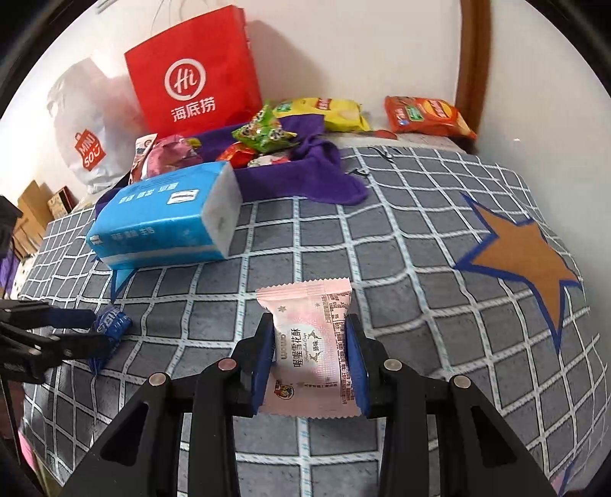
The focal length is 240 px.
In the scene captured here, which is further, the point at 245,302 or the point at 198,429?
the point at 245,302

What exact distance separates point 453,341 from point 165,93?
20.94 inches

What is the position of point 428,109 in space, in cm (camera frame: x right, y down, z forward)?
(24.6, -31.3, 37.0)

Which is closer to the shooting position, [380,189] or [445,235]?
[445,235]

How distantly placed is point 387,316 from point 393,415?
0.301 ft

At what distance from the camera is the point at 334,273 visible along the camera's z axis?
17.2cm

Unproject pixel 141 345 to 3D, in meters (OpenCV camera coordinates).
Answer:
(-0.129, 0.065, 0.137)

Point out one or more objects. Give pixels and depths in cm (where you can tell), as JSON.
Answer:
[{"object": "white bag", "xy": [88, 134]}, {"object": "purple cloth", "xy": [324, 172], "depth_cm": 22.0}, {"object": "bedspread", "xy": [419, 268], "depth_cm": 16.2}, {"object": "red paper bag", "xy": [191, 77], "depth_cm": 27.5}, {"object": "blue tissue pack", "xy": [164, 218], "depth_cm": 15.0}, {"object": "pink snack packet", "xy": [311, 344], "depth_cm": 10.3}]

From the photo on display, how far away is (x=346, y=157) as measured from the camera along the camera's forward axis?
0.285 m

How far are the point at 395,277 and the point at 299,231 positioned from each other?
9.1 centimetres

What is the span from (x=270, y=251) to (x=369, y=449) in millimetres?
160

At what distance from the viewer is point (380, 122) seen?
16.56 inches

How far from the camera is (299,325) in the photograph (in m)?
0.108

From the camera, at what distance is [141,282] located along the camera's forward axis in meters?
0.182

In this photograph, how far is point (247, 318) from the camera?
0.154 meters

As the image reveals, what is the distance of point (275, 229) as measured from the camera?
0.687ft

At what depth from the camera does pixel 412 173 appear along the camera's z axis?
0.257 meters

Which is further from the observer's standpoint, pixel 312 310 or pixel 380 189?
pixel 380 189
